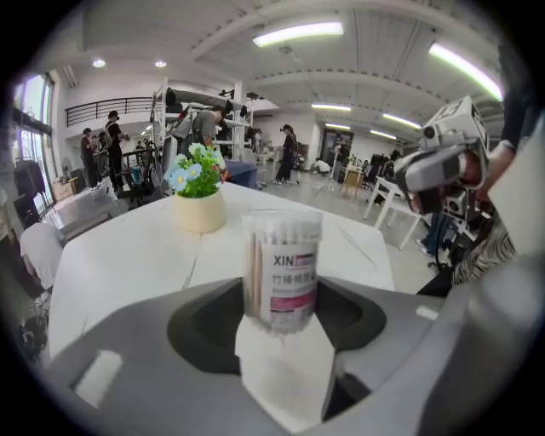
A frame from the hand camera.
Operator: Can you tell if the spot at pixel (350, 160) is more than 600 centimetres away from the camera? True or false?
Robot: False.
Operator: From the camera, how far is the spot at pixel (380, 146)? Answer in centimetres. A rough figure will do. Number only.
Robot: 430
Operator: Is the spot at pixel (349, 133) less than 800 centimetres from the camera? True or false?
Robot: True.
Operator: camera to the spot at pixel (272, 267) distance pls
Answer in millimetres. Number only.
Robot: 65
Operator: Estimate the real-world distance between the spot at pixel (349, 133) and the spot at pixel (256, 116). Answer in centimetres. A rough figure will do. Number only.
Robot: 424
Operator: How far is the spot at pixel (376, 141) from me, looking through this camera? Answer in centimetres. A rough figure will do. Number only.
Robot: 429
